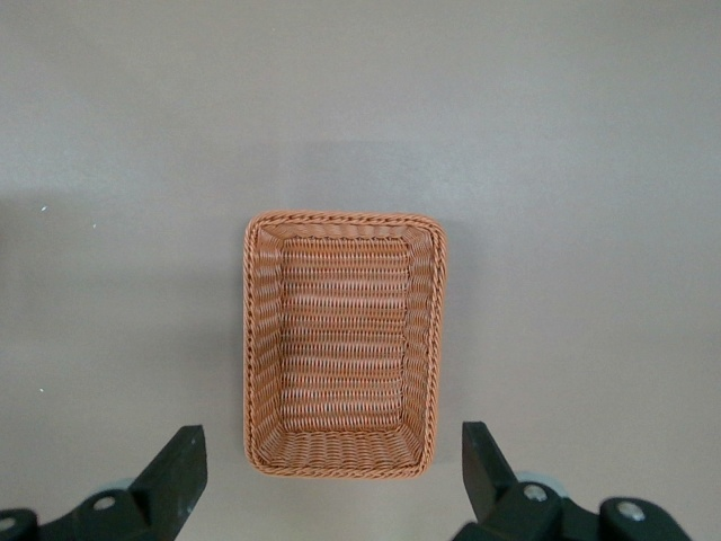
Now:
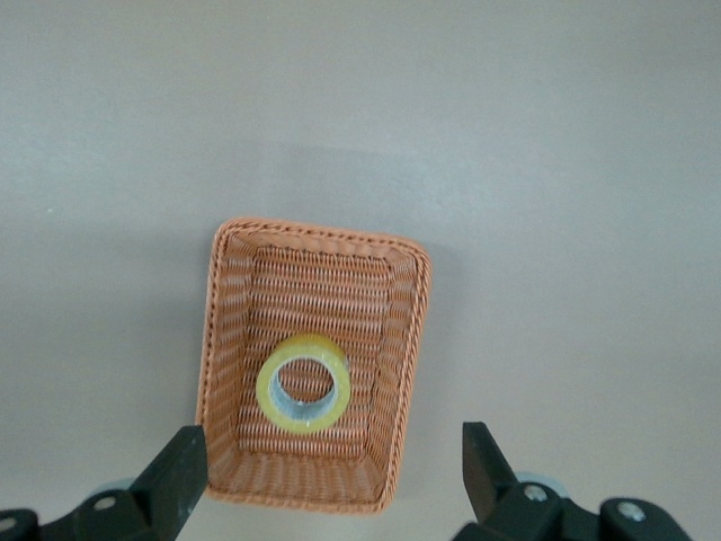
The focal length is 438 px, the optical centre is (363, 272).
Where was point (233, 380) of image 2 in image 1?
[273, 364]
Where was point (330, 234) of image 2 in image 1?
[350, 219]
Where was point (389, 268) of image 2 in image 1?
[407, 246]
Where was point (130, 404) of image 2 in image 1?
[181, 396]
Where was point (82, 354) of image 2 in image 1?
[134, 354]
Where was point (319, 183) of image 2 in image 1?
[334, 174]
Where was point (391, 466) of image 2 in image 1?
[427, 429]
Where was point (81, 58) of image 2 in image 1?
[110, 84]
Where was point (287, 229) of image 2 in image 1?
[311, 217]
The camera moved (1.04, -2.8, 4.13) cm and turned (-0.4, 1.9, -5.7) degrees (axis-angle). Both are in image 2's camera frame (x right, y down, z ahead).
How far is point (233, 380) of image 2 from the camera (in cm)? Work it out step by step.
Match in image 1: (273, 364)
Lens distortion: small
Corrected for the turn = (273, 364) rotated by (0.4, -1.9, 5.7) degrees = (249, 351)
Disparity in y = 351 - 380 = -29 px
Pixels from centre = 351 - 272 = 79 px
Depth = (focal length * move down - pixels from centre * move ahead) / disparity = (438 * (-2.8) - 79 * 4.13) / (-29) = (-1226.4 - 326.27) / (-29) = -1552.67 / (-29) = 53.5 cm
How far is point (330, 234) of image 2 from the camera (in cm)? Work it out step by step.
Match in image 1: (350, 219)
Lens distortion: small
Corrected for the turn = (350, 219) rotated by (0.4, -1.9, 5.7) degrees = (341, 214)
Disparity in y = 214 - 234 = -20 px
Pixels from centre = 214 - 272 = -58 px
Depth = (focal length * move down - pixels from centre * move ahead) / disparity = (438 * (-2.8) - (-58) * 4.13) / (-20) = (-1226.4 - (-239.54)) / (-20) = -986.86 / (-20) = 49.3 cm
